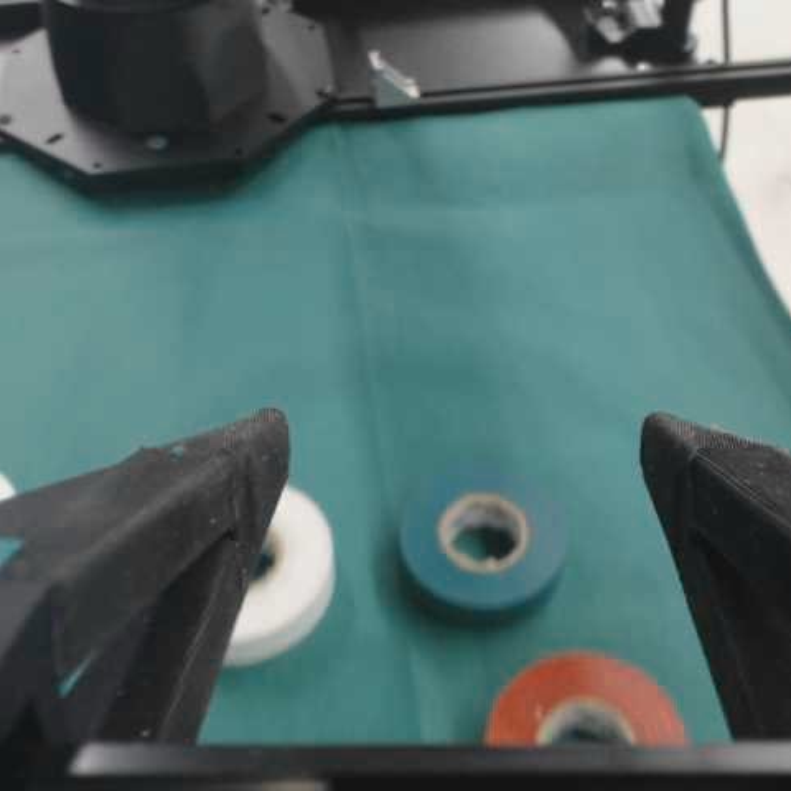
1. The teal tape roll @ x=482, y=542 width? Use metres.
0.070
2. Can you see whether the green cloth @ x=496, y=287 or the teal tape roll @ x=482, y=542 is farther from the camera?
green cloth
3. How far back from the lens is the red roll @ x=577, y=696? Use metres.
0.405
